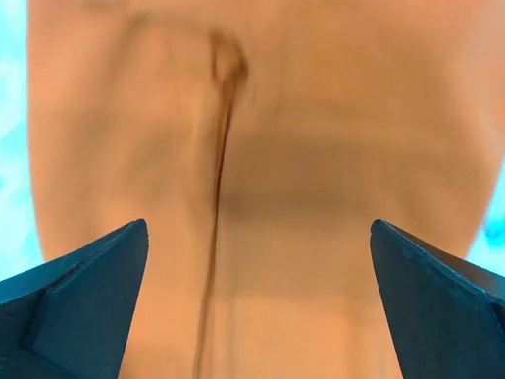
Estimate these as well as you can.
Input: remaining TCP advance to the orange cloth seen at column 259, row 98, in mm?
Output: 53
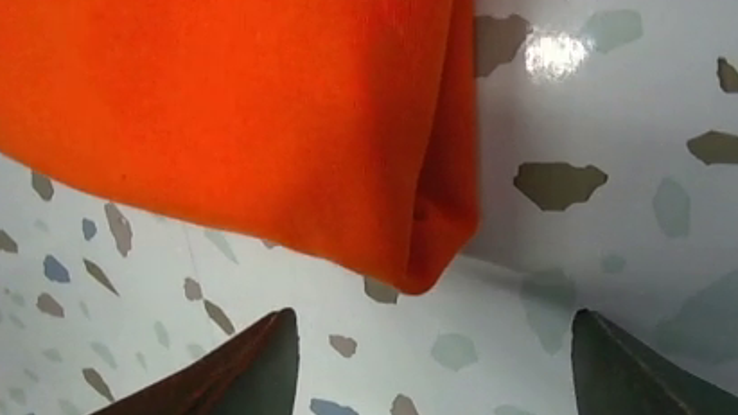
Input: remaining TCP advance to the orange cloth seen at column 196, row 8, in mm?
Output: 39
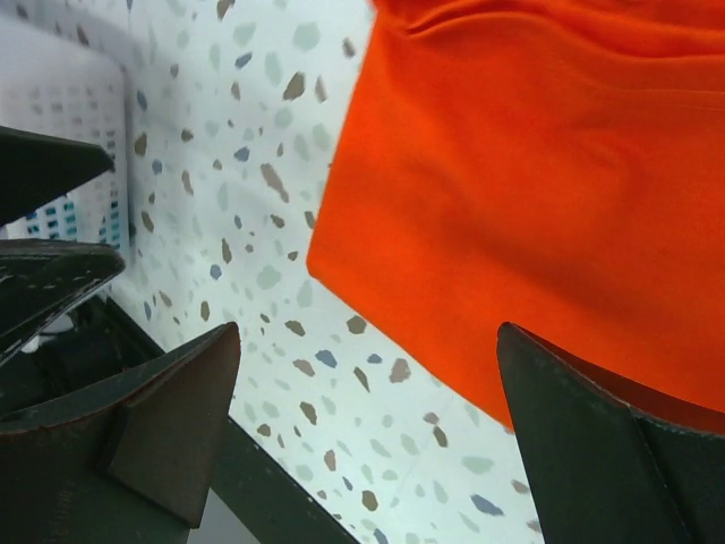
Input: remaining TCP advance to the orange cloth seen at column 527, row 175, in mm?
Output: 62
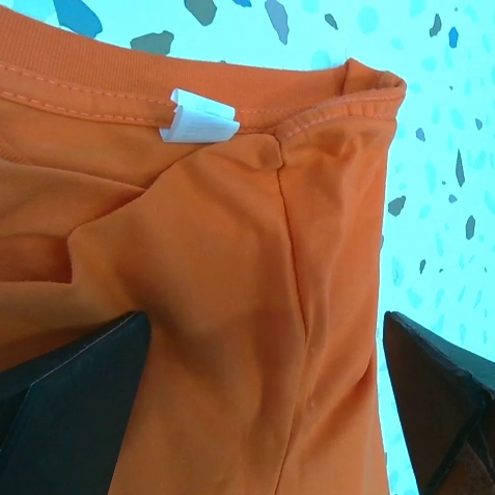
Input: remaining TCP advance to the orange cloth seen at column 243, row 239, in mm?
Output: 29
